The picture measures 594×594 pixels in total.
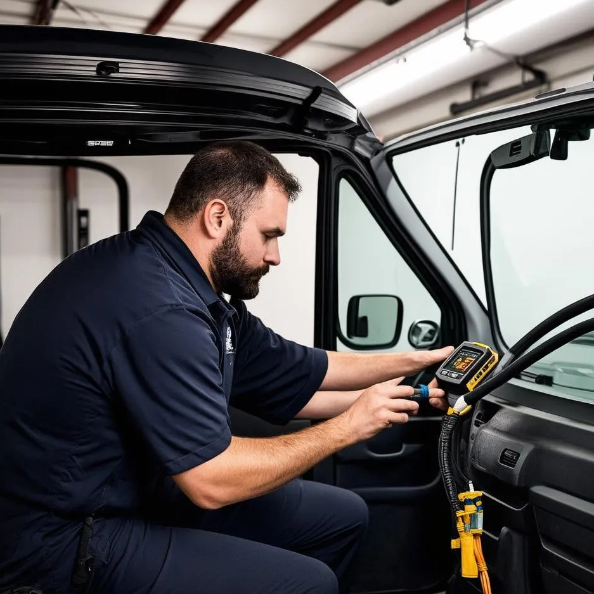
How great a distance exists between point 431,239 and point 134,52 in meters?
1.04

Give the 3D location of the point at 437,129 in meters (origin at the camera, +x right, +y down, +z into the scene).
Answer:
(0.38, -0.45, 2.05)

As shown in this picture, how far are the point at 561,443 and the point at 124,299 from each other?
94 centimetres

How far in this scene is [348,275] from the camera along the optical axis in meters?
2.38

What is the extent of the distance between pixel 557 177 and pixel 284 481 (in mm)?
1170

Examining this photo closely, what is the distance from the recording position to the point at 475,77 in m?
7.12

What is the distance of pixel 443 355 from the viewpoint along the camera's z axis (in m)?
2.06

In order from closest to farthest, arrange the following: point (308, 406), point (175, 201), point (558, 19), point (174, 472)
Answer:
1. point (174, 472)
2. point (175, 201)
3. point (308, 406)
4. point (558, 19)

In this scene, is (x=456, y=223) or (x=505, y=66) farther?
(x=505, y=66)

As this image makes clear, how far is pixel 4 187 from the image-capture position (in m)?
4.23

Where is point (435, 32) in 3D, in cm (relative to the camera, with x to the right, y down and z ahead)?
(100, -191, 547)

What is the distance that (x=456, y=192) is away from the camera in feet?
7.57

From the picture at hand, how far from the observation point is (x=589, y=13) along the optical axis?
508 cm

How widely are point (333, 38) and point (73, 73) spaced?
18.3 feet

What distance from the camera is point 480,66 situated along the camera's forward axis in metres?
6.74

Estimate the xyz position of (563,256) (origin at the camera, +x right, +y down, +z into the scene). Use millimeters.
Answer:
(771, -117, 2187)

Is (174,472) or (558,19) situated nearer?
(174,472)

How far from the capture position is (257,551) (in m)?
1.72

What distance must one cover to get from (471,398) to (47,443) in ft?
2.99

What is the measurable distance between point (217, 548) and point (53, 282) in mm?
691

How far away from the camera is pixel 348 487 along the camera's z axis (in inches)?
91.7

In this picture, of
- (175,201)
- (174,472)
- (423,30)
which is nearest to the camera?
(174,472)

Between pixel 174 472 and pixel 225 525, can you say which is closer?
pixel 174 472
